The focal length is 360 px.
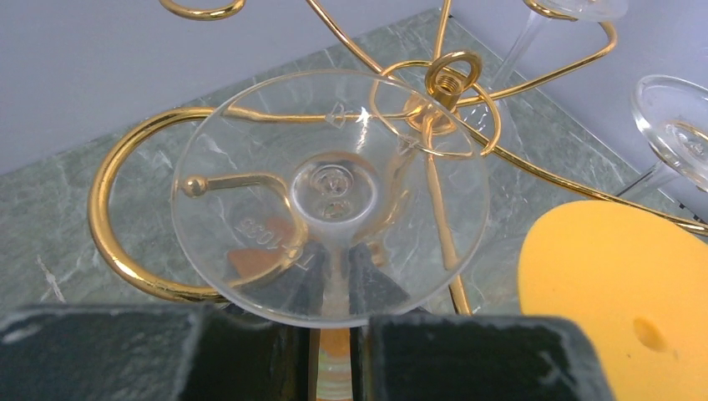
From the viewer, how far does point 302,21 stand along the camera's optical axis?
56.2 centimetres

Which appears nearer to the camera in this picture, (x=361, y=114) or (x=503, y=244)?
(x=361, y=114)

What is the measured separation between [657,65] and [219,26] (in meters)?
0.710

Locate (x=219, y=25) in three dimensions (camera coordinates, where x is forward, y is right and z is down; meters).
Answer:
(0.470, -0.175, -0.233)

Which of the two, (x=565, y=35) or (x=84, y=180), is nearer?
(x=84, y=180)

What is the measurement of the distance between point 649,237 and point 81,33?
19.09 inches

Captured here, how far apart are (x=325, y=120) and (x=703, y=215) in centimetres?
87.4

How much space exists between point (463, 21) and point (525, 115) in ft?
0.992

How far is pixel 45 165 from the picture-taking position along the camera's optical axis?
42.7 centimetres

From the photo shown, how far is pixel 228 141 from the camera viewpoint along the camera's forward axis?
0.092m

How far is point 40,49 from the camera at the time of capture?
13.85 inches

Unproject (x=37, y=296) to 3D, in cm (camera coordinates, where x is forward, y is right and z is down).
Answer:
(35.9, -31.7, 9.4)

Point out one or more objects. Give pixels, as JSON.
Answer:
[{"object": "clear wine glass", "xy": [330, 196]}]

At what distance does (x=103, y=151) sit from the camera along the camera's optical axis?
1.484ft

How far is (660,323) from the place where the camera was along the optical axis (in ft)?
0.291

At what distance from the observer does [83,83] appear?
0.403m

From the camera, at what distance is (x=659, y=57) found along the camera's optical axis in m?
0.604
